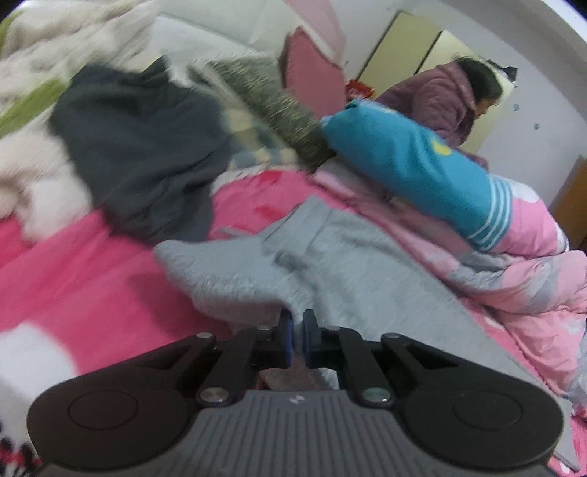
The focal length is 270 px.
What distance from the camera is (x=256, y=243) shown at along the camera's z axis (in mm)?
295

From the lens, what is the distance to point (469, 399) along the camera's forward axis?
5.1cm

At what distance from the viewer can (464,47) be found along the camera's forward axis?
50.37 inches

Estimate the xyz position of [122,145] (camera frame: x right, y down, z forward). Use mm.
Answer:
(-180, -111, 230)

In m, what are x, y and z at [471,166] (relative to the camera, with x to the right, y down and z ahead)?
(0.387, -0.184, 0.487)

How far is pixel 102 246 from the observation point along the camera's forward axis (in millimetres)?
201

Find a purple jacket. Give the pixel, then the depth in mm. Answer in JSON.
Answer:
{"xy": [448, 99], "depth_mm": 672}

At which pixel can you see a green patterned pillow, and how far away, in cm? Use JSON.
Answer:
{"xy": [279, 106], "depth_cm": 53.6}

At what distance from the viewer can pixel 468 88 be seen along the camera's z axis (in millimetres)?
675

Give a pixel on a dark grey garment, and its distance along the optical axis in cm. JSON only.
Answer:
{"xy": [143, 147], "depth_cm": 25.3}

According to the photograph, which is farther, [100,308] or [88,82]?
[88,82]

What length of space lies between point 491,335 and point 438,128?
61.2 cm

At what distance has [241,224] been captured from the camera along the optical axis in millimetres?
347

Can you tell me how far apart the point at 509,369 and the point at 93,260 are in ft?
2.26

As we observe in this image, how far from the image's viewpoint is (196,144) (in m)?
0.31

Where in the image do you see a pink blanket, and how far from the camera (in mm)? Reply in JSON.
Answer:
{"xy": [81, 279], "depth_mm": 167}

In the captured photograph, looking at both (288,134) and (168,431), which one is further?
(288,134)

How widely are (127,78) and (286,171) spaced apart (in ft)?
1.18

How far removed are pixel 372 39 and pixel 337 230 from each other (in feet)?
6.33

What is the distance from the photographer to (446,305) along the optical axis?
1.409 ft
